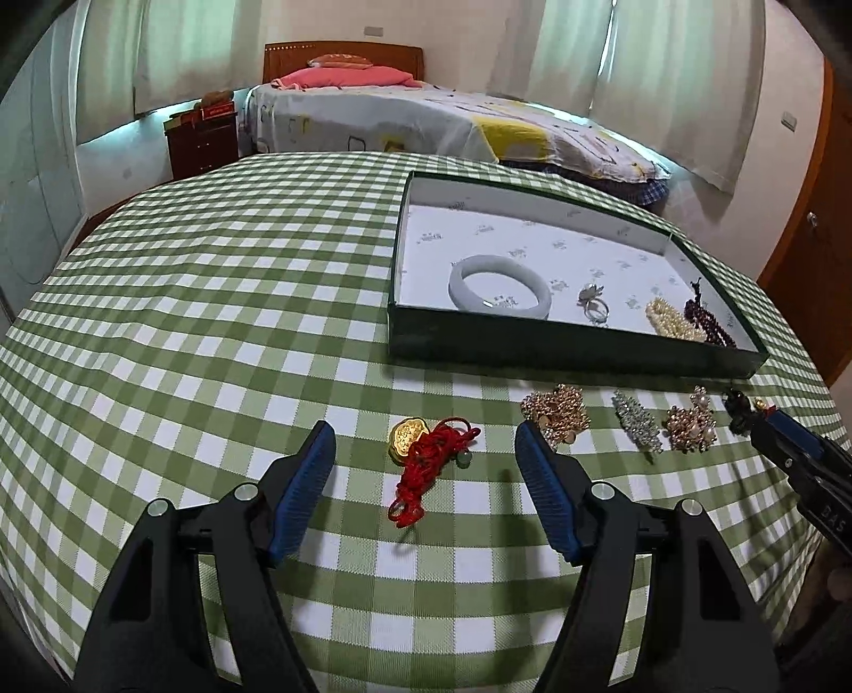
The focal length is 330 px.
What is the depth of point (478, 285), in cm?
21.9
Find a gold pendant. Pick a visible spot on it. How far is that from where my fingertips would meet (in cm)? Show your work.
Where the fingertips would meet: at (426, 429), depth ≈ 13.1 cm
Gold pendant: at (406, 432), depth ≈ 13.5 cm
Ahead = object depth − fingertip depth = 13.5 − 13.1 = 0.4 cm
Right of the fingertips ≈ -0.8 cm
Down from the fingertips ≈ 0.2 cm
Distance = √(ahead² + right² + down²) = √(0.4² + (-0.8)² + 0.2²) = 0.9 cm
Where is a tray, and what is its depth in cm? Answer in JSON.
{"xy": [451, 220], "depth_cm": 28.9}
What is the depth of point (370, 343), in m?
0.175
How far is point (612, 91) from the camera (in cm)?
115.6
